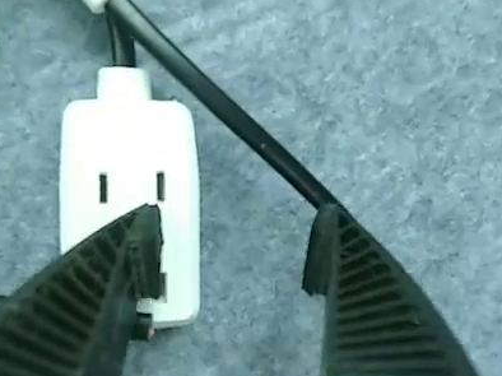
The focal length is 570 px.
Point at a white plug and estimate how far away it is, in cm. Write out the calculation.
Location: (128, 144)
Endpoints: (60, 197), (199, 197)
Size in pixels = 199 − 60 = 139 px
Physical size ≈ 3.2 cm
Distance = focal length × physical size ÷ size in pixels = 570 × 3.2 ÷ 139 = 13.1 cm
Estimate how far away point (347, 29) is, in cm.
14.9
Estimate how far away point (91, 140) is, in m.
0.130
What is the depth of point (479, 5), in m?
0.154
